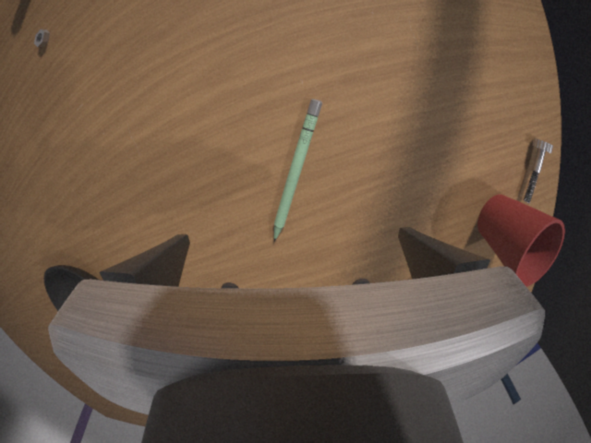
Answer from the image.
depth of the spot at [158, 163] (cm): 18
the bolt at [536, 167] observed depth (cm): 17
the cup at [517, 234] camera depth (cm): 15
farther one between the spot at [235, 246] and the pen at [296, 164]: spot at [235, 246]
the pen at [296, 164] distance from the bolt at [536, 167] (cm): 25
